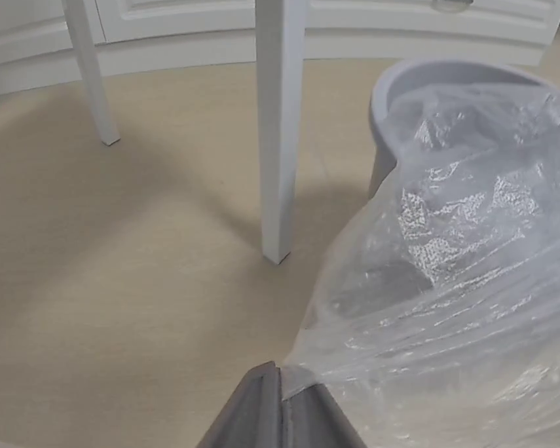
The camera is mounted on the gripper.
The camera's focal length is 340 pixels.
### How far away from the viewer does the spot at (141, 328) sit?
Approximately 13.8 in

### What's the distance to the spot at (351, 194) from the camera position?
Approximately 18.9 in

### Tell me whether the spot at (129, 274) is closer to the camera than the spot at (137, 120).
Yes

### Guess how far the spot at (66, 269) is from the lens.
Approximately 15.3 in

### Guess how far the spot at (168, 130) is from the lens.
Approximately 22.4 in

